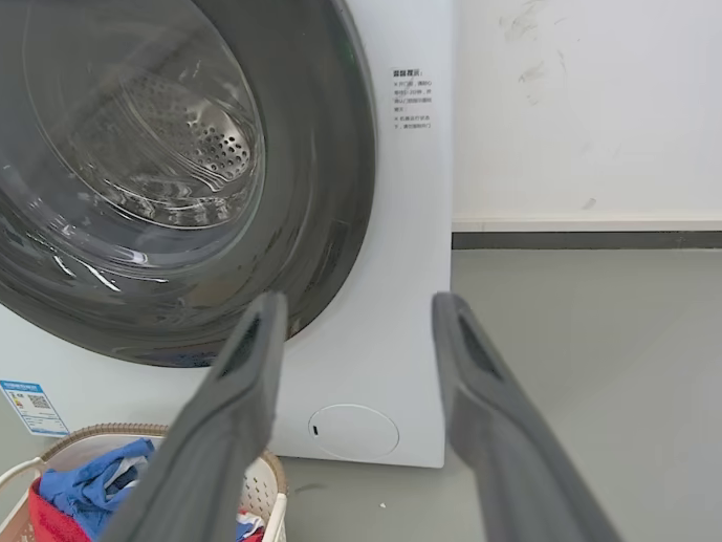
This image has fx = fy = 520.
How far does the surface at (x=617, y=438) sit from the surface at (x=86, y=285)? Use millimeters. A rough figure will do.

The straight-line distance between the surface at (x=86, y=285) and the surface at (x=617, y=438) is 705 millimeters.

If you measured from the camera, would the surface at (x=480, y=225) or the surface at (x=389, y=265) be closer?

When the surface at (x=480, y=225) and the surface at (x=389, y=265) are compared by distance to the camera, the closer is the surface at (x=389, y=265).

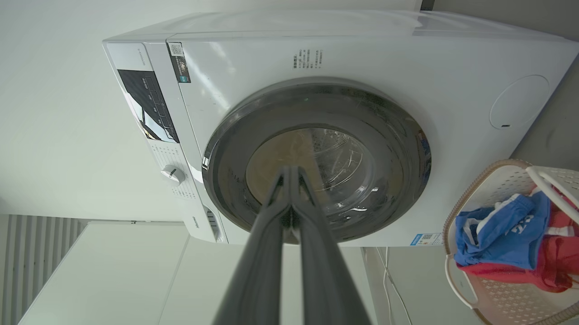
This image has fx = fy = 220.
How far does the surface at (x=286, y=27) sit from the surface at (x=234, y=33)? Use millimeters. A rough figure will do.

The straight-line distance between the surface at (x=234, y=33) and the surface at (x=286, y=27) is 99 millimeters.

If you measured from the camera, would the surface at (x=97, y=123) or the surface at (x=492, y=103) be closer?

When the surface at (x=97, y=123) and the surface at (x=492, y=103) are compared by distance to the camera, the closer is the surface at (x=492, y=103).

